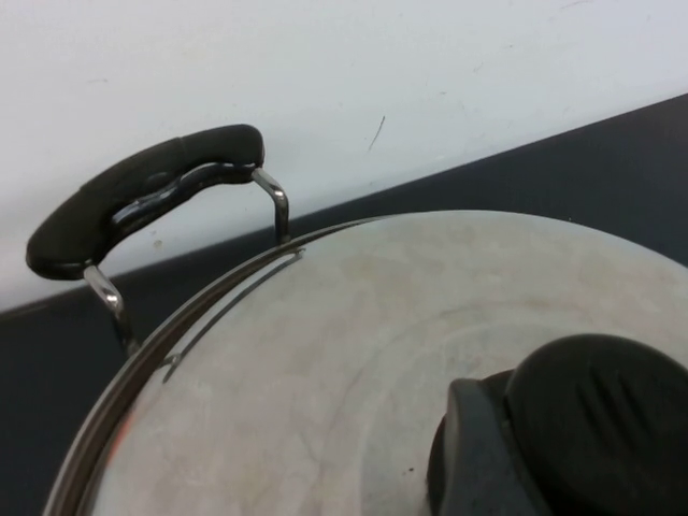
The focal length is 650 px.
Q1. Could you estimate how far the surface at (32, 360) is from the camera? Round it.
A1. 0.36 m

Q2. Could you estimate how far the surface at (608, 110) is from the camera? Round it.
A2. 0.59 m

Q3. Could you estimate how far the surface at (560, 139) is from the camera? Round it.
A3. 0.57 m

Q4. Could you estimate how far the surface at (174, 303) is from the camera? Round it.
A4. 0.40 m

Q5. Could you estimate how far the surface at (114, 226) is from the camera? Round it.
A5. 0.18 m

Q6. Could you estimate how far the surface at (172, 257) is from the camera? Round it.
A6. 0.43 m

